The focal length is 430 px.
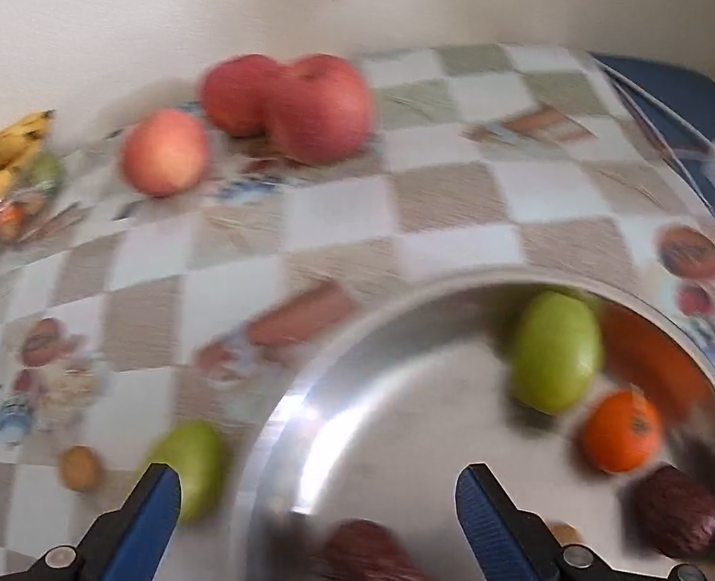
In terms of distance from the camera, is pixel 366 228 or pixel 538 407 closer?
pixel 538 407

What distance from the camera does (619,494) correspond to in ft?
0.503

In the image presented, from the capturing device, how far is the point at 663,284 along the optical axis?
0.198m

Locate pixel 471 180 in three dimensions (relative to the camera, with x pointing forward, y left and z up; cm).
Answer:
(26.0, -7.2, 7.0)

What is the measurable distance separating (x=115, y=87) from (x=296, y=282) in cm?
35.2

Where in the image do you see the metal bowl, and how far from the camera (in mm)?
[318,436], 180 mm

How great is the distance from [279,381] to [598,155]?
10.51 inches

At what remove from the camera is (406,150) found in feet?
0.973

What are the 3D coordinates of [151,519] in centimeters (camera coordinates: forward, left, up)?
(8.0, 4.6, -5.1)

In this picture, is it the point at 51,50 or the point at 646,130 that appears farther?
the point at 51,50

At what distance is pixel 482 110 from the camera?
1.040ft

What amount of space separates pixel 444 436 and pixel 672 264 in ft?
0.551

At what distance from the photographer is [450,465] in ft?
0.578

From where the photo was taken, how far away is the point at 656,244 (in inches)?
8.28

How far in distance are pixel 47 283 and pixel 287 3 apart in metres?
0.332

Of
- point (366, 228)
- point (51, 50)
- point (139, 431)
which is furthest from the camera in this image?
point (51, 50)

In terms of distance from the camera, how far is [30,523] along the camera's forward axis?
0.182m

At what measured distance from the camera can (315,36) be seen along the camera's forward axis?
373mm
